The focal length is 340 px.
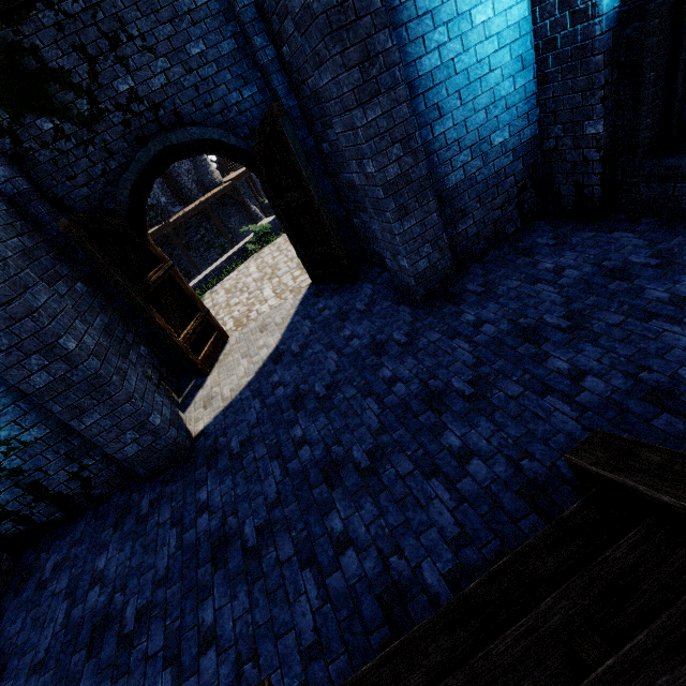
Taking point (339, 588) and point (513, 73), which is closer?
point (339, 588)

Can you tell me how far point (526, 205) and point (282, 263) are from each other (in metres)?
7.05

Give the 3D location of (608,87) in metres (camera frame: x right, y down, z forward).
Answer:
(3.51, -3.38, 4.54)

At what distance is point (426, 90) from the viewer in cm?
473

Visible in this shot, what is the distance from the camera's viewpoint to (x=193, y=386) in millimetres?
7066

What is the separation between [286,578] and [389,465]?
148 centimetres

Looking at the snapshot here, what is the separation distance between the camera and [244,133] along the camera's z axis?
6.68 m

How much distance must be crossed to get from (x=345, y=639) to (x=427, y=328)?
153 inches

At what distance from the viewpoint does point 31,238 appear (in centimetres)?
537

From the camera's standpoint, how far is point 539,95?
17.2ft

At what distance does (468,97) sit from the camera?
16.4 feet

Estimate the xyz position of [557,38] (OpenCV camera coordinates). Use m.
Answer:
(2.88, -4.09, 4.60)

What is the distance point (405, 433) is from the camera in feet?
13.2

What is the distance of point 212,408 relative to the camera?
6125 millimetres

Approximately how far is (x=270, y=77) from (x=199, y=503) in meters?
7.05

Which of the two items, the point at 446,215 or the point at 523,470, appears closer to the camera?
the point at 523,470

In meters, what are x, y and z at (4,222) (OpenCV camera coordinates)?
(-4.89, -1.74, 4.96)

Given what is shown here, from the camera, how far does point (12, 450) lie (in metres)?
4.66

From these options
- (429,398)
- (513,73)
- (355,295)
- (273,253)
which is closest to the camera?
(429,398)

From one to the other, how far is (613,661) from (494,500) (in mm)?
1554

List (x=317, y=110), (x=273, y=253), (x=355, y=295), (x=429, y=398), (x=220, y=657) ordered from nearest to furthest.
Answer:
(x=220, y=657), (x=429, y=398), (x=317, y=110), (x=355, y=295), (x=273, y=253)

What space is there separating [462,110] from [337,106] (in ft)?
6.31

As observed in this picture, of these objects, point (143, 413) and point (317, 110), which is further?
point (317, 110)
